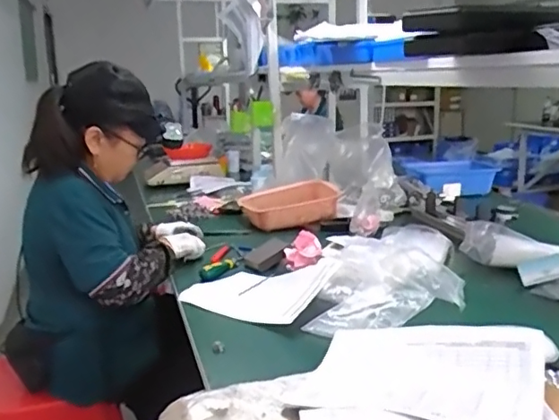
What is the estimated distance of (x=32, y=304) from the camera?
1324mm

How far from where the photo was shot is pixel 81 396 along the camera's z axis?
1.34 metres

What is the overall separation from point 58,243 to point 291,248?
50.4 centimetres

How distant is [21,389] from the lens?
1.33m

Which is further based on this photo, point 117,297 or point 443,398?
point 117,297

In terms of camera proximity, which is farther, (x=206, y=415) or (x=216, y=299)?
(x=216, y=299)

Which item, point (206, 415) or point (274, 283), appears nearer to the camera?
point (206, 415)

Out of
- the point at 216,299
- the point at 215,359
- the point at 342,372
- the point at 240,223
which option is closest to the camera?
the point at 342,372

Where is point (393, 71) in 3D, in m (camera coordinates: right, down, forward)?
(0.227, -0.276, 1.133)

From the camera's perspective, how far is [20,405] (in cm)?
131.7

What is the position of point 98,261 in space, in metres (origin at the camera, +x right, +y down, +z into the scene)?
(-0.384, 0.108, 1.220)

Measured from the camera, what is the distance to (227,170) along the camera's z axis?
2514 mm

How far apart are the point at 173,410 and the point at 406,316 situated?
459 mm

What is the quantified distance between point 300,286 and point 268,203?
2.163 feet

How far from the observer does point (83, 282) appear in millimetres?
1236

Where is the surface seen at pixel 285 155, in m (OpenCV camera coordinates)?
(0.018, -0.166, 1.740)

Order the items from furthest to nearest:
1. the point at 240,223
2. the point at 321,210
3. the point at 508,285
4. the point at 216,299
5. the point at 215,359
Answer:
the point at 240,223 > the point at 321,210 > the point at 508,285 > the point at 216,299 > the point at 215,359

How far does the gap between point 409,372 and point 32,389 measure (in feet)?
3.19

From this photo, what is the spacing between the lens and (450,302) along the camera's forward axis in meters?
1.07

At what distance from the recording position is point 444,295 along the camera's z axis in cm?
108.1

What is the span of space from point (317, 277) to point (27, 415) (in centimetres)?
77.2

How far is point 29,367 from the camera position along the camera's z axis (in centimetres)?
133.1

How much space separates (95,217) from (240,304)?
1.184ft
